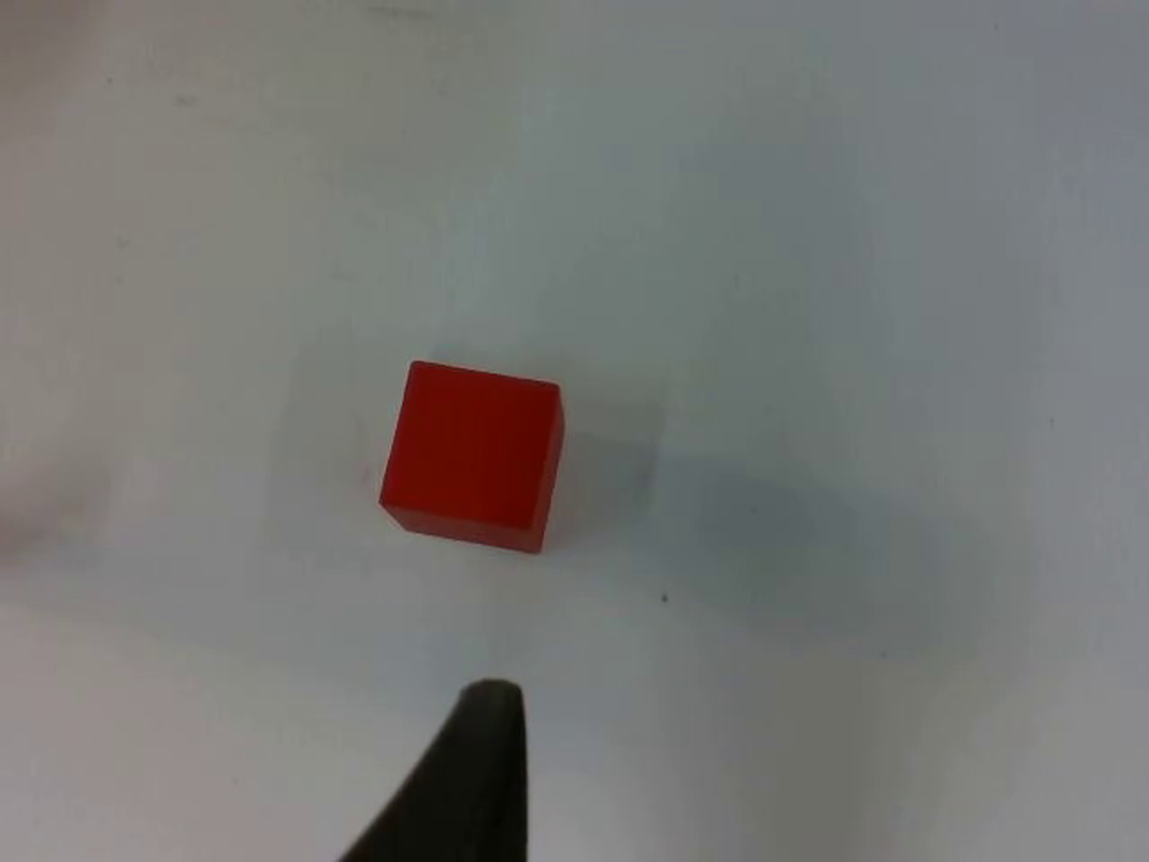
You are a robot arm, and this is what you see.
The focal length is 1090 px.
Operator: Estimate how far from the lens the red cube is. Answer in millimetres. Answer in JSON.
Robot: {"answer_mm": 335}
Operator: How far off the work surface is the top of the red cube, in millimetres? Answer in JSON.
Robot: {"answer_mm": 51}
